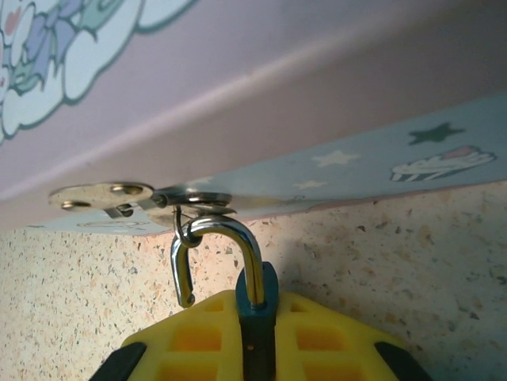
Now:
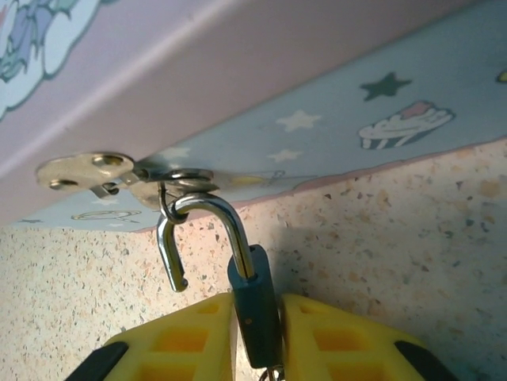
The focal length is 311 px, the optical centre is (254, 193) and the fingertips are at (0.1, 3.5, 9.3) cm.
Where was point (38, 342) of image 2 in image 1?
[36, 359]
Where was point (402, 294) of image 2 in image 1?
[447, 342]
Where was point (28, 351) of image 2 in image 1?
[26, 367]
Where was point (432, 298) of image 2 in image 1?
[481, 348]
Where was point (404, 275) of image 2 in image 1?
[449, 320]
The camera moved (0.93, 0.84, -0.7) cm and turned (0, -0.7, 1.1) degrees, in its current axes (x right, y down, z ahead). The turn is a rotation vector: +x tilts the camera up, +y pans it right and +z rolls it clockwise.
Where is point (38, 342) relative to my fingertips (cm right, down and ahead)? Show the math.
In image 1: (36, 359)
Lens distortion: small
Without the rotation = (36, 359) rotated by (0, 0.7, -1.1) degrees = (45, 362)
Shift in y = 362 − 342 = 20 px
Pixels from centre = 362 − 193 = 169 px
Depth = (focal length × move down − pixels from centre × move ahead) ÷ shift = (311 × 0.84 − 169 × (-0.7)) ÷ 20 = (261.24 − (-118.3)) ÷ 20 = 379.54 ÷ 20 = 19.0 cm
Right of the camera ≈ -13.4 cm
Down from the camera ≈ 9.2 cm
Offset = (right, down, depth) − fingertips = (-13.4, 9.2, 19.0) − (0.1, 3.5, 9.3) = (-13.5, 5.7, 9.7) cm
Between the fingers? no
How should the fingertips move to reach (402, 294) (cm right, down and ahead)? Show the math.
In image 1: (447, 342)
Lens distortion: small
Without the rotation = (447, 342) rotated by (0, 0.7, -1.1) degrees = (455, 339)
Shift in x = 455 − 402 = 53 px
Pixels from centre = 455 − 254 = 201 px
Depth = (focal length × move right − pixels from centre × move ahead) ÷ shift = (311 × 0.93 − 201 × (-0.7)) ÷ 53 = (289.23 − (-140.7)) ÷ 53 = 429.93 ÷ 53 = 8.1 cm
Right of the camera = (x − centre x) × depth ÷ focal length = (402 − 254) × 8.1 ÷ 311 = 3.9 cm
Down from the camera = (y − centre y) × depth ÷ focal length = (294 − 193) × 8.1 ÷ 311 = 2.6 cm
Offset = (right, down, depth) − fingertips = (3.9, 2.6, 8.1) − (0.1, 3.5, 9.3) = (3.8, -0.9, -1.2) cm
Between the fingers? maybe
